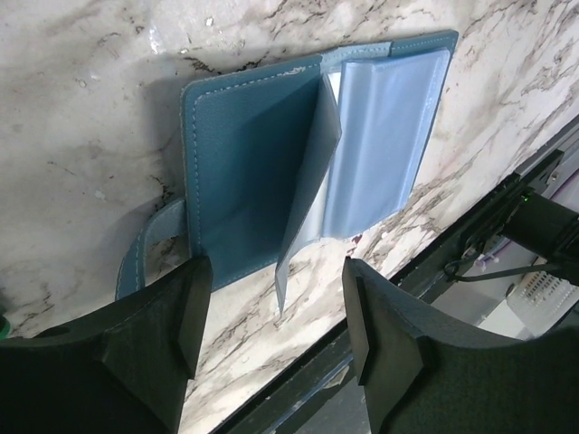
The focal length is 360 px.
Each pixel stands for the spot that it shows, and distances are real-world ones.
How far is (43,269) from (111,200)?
32mm

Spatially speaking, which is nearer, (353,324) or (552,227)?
(353,324)

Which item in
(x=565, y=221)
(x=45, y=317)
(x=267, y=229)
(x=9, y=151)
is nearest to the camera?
(x=9, y=151)

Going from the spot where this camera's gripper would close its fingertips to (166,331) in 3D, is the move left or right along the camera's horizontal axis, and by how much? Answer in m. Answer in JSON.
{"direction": "left", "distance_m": 0.029}

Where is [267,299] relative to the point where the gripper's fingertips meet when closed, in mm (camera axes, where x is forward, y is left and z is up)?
(65, 8, -28)

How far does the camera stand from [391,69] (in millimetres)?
150

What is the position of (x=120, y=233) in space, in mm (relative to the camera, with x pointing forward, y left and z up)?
(128, 62, -4)

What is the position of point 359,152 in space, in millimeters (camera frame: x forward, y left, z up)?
(166, -31, 32)

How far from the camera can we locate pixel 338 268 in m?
0.25

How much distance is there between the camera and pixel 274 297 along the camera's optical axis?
0.22m

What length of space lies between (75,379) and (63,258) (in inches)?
2.91

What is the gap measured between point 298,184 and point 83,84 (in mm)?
86

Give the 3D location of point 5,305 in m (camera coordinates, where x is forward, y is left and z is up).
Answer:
(0.116, 0.095, -0.028)

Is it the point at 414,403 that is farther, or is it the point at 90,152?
the point at 90,152

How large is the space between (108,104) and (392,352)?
10.4cm

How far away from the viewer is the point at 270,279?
20.4cm

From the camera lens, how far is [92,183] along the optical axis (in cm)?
11.2

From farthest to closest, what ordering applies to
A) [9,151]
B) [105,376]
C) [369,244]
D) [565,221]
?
[565,221] > [369,244] > [9,151] > [105,376]

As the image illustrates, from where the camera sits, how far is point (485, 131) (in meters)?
0.28

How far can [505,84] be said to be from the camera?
0.26 meters

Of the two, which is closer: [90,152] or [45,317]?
[90,152]

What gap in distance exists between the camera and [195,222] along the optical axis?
133 mm

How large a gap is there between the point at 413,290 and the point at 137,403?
0.35 m

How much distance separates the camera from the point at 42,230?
4.33 inches

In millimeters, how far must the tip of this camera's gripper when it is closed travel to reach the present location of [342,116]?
70

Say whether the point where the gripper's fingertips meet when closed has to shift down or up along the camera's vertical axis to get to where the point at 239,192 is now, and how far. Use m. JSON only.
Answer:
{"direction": "up", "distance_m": 0.030}

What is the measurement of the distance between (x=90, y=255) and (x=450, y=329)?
117mm
